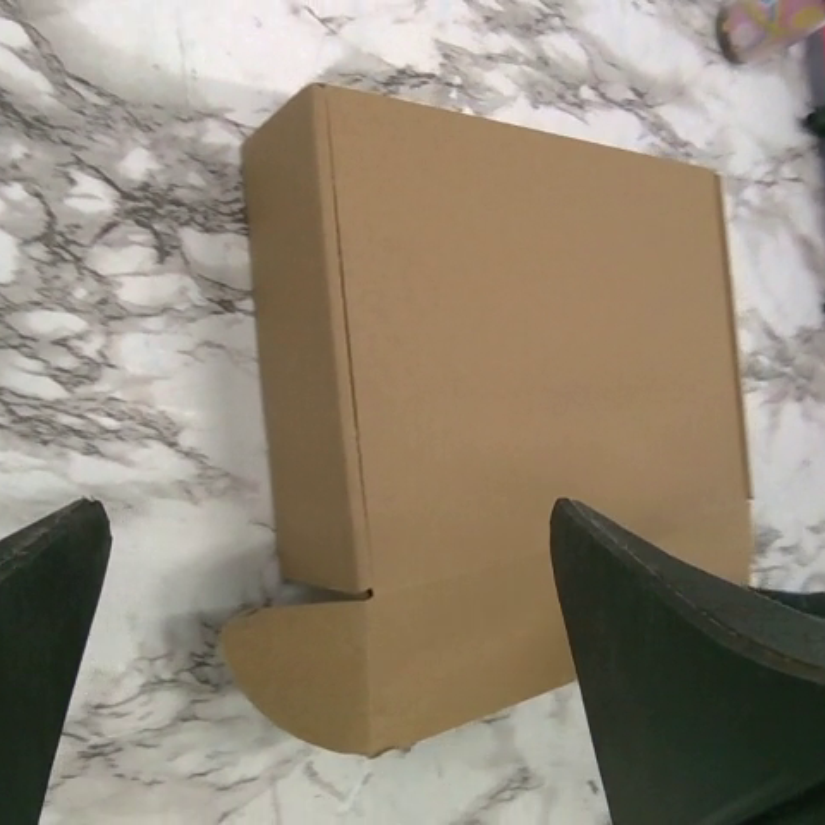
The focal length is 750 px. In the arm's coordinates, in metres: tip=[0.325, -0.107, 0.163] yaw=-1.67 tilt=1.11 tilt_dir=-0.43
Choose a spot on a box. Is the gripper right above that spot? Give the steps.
Box: at (494, 318)
Where the gripper would land: (116, 520)
Gap right in the image ≈ 0.130 m
Gap up in the image ≈ 0.080 m
Image right, in the arm's axes = (cos(yaw), sin(yaw)) = (cos(-1.67), sin(-1.67)) = (-0.099, -0.995)
Image up, in the arm's axes = (-sin(yaw), cos(yaw)) = (0.995, -0.099)
Move = gap right × image right + gap up × image up = 0.130 × (-0.099, -0.995) + 0.080 × (0.995, -0.099) = (0.067, -0.137) m
Target = tip + move = (0.325, -0.107) + (0.067, -0.137) = (0.392, -0.244) m
Length of the move = √(0.067² + (-0.137)²) = 0.153 m
Lined up (within 0.02 m)? 0.153 ≥ 0.02, so no
